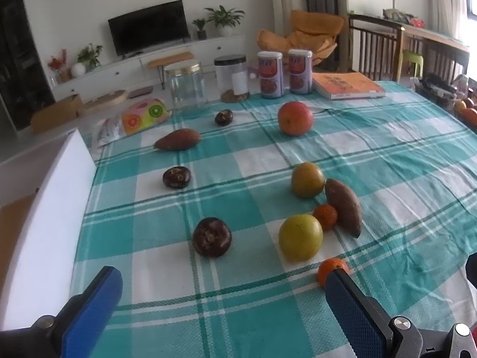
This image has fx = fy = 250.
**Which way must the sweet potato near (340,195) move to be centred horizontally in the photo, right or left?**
left

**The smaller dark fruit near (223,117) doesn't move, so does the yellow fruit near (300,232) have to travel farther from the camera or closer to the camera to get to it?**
farther

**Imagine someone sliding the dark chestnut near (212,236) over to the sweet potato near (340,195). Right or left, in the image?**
right

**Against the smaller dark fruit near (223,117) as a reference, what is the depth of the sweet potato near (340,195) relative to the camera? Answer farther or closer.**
closer

